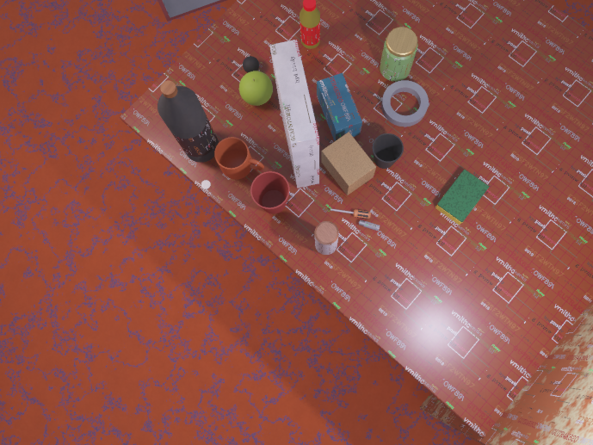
The mug at <234, 157> is at a depth of 1.37 m.
The screwdriver at <356, 213> has a depth from the camera of 1.31 m.
Looking through the camera, the sponge at <461, 197> is about 1.29 m away.
The picture puts the point at <233, 143> at a depth of 1.34 m.
From the lens, the cup at <386, 150> is about 1.36 m away.
The straight-line distance between the cup at <386, 150> and the mug at <234, 157> is 0.38 m.
Out of the point at <336, 142> and the point at <200, 194>, closest to the camera is the point at <336, 142>.
Seen from the camera, the point at <256, 249> lies further off than the point at <383, 163> by about 0.81 m.
